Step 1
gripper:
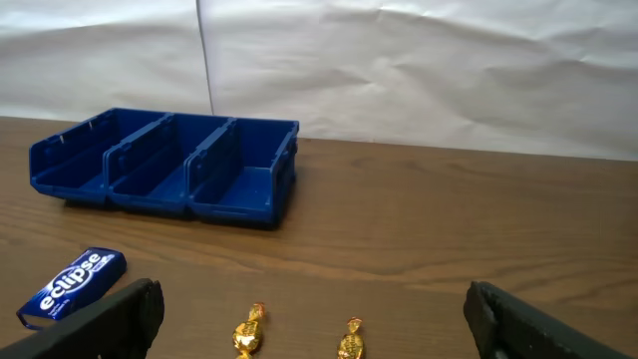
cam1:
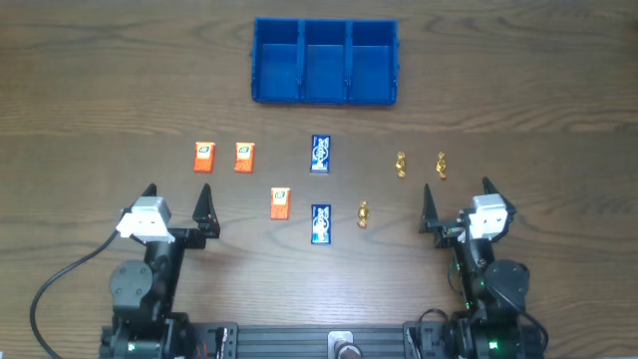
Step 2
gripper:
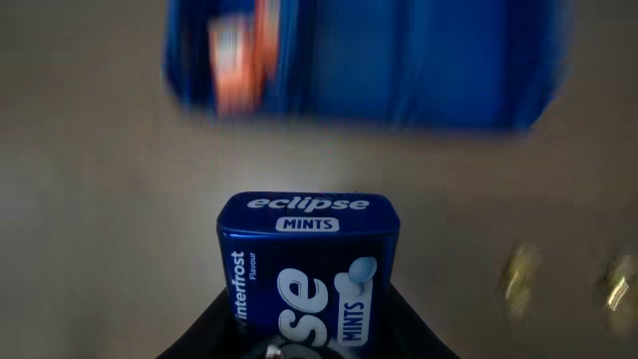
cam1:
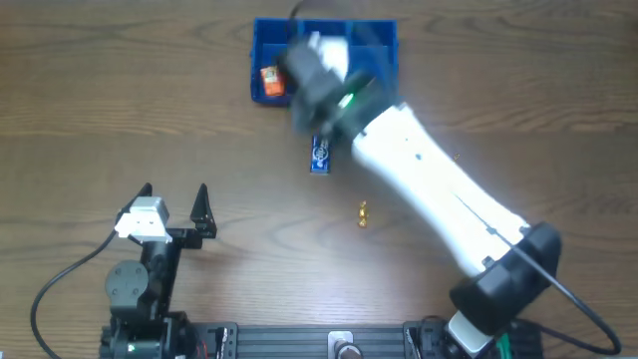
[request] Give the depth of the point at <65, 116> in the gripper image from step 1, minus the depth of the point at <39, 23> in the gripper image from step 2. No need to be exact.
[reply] 300 mm
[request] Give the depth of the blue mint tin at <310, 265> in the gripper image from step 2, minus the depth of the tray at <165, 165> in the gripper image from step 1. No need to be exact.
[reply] -408 mm
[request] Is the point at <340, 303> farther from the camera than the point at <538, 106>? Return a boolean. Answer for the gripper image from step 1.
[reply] false
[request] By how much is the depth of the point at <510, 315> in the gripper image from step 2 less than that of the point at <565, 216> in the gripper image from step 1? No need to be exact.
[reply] 130 mm
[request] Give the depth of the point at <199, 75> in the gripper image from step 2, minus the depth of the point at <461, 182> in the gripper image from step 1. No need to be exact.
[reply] -202 mm
